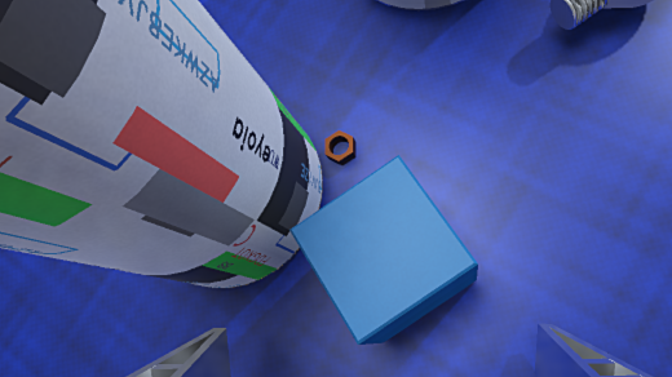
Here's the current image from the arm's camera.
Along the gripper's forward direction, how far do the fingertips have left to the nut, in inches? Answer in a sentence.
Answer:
It's 1.7 in.
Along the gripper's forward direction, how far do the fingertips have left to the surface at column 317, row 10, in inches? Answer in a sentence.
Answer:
It's 2.8 in.
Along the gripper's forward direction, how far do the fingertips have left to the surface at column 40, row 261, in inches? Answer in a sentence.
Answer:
It's 1.9 in.
